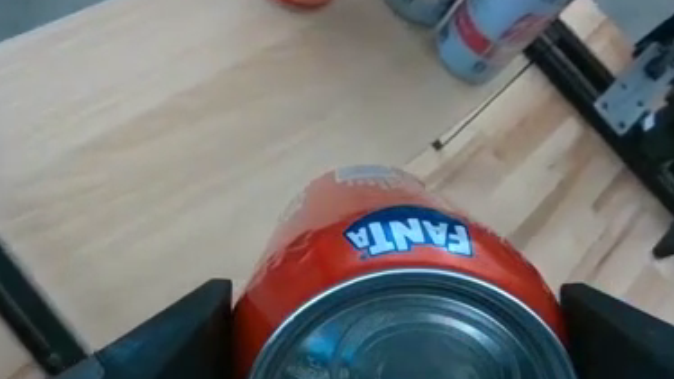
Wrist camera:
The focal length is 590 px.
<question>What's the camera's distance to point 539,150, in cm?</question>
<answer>65.5 cm</answer>
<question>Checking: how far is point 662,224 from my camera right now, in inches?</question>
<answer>26.7 in</answer>
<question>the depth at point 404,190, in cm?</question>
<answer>11.7 cm</answer>
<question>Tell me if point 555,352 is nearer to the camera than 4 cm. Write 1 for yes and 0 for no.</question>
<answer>0</answer>
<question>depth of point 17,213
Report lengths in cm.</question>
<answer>29.4 cm</answer>
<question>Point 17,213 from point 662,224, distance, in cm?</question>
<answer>66.7 cm</answer>
